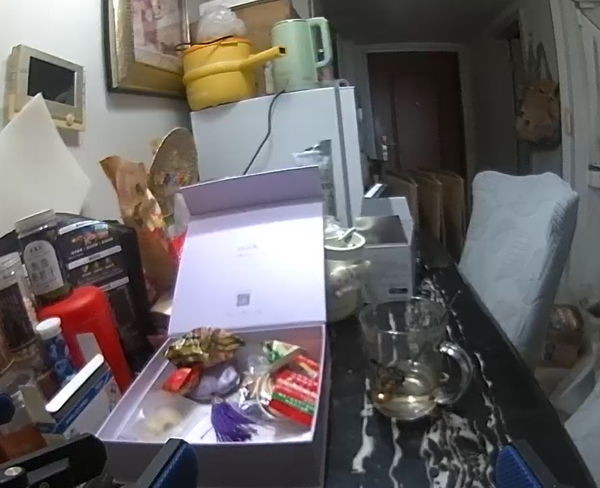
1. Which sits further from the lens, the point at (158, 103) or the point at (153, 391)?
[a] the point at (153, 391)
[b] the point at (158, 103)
[b]
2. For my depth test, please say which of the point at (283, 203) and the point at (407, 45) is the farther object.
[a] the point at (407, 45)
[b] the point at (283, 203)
[a]
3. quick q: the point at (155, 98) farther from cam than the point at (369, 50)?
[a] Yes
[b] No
[b]
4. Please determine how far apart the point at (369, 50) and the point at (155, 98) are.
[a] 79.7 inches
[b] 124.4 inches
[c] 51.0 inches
[b]
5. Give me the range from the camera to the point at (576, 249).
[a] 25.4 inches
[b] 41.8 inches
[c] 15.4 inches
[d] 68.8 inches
[d]
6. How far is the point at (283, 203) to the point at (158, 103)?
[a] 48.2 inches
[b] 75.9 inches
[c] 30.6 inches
[c]
